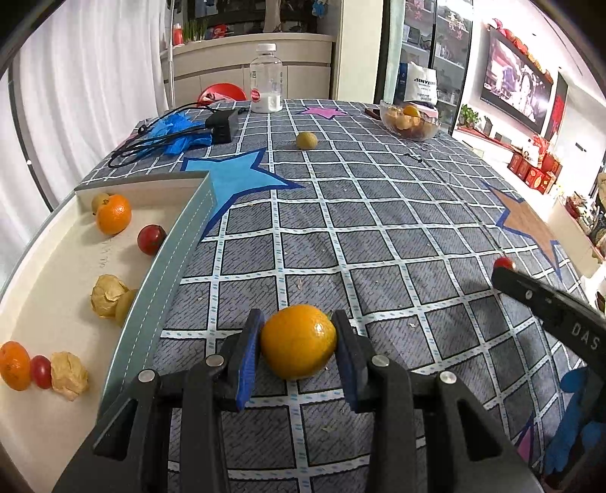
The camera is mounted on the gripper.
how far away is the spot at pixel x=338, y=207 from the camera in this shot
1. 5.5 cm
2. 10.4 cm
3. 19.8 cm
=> 3. 19.8 cm
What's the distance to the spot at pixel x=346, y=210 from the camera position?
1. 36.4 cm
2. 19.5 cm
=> 2. 19.5 cm
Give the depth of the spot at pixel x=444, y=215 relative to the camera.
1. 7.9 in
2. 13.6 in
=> 1. 7.9 in
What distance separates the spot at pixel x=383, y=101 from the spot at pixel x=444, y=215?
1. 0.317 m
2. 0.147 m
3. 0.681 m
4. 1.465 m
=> 1. 0.317 m
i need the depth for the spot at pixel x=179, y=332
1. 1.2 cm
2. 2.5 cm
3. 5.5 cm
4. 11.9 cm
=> 4. 11.9 cm
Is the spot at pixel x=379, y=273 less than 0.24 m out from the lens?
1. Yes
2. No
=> 1. Yes
